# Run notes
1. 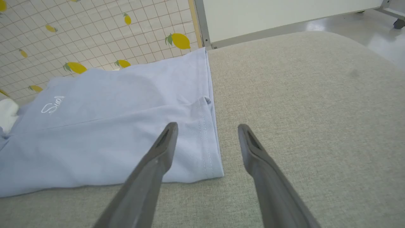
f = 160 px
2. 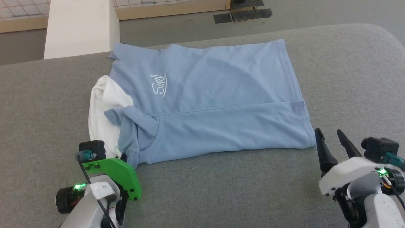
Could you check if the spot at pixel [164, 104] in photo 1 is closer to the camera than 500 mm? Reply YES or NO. YES.
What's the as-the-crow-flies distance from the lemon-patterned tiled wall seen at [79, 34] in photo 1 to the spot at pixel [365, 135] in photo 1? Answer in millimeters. 1030
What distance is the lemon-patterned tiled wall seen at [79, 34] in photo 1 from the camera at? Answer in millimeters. 721
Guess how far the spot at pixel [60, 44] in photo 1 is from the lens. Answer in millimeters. 743
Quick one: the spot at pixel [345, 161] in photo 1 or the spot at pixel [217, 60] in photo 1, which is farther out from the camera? spot at pixel [217, 60] in photo 1
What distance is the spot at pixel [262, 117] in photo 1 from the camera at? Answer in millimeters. 192
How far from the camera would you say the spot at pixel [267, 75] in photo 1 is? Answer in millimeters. 245
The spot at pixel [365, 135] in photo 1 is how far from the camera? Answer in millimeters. 161
